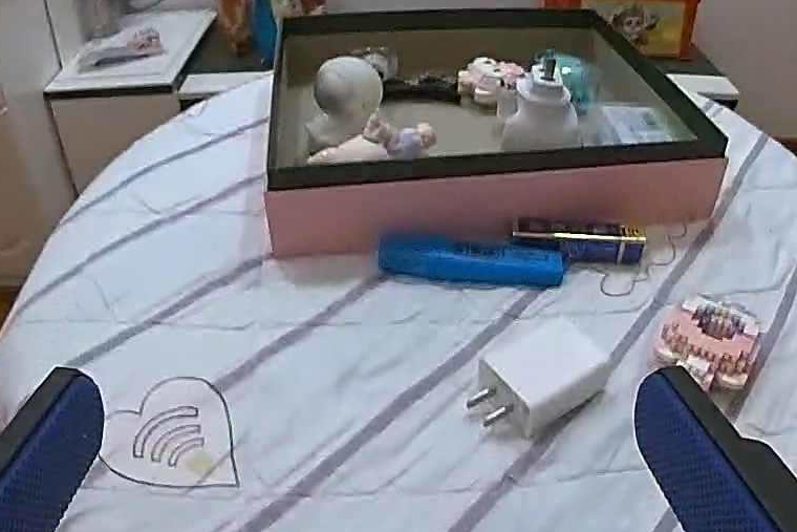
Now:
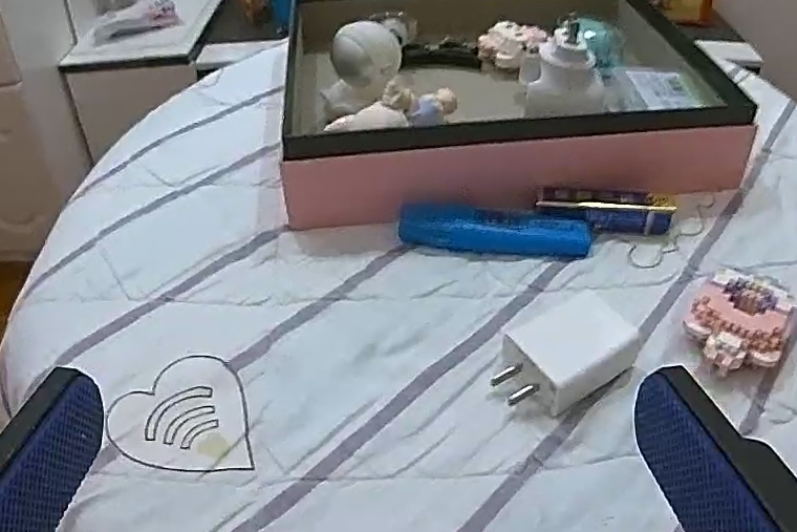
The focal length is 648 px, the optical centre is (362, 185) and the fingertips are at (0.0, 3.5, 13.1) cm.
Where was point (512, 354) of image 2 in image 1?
[487, 377]
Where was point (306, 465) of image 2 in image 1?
[289, 482]
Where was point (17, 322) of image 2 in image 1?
[6, 342]
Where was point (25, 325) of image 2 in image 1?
[14, 345]
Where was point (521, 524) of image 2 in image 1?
out of view
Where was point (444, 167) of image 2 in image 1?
[422, 199]
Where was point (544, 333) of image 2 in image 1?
[518, 357]
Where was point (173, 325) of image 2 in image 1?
[160, 348]
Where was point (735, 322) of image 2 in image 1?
[703, 347]
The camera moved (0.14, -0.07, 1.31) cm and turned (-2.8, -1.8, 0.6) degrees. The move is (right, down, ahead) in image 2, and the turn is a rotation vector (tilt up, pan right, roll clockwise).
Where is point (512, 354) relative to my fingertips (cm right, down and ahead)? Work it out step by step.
Same point in image 1: (487, 377)
Lens distortion: too large to triangulate
Depth ≈ 26.5 cm
Right of the camera ≈ 6.4 cm
Down from the camera ≈ 7.2 cm
From the fingertips = (right, down, depth) - fingertips = (6.4, 7.2, 26.5) - (0.0, 3.5, 13.1) = (6.4, 3.7, 13.4) cm
Between the fingers? no
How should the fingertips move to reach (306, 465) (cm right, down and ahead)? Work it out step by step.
Same point in image 1: (289, 482)
Lens distortion: too large to triangulate
Depth ≈ 23.7 cm
Right of the camera ≈ -2.2 cm
Down from the camera ≈ 11.0 cm
From the fingertips = (right, down, depth) - fingertips = (-2.2, 11.0, 23.7) - (0.0, 3.5, 13.1) = (-2.2, 7.5, 10.6) cm
Between the fingers? no
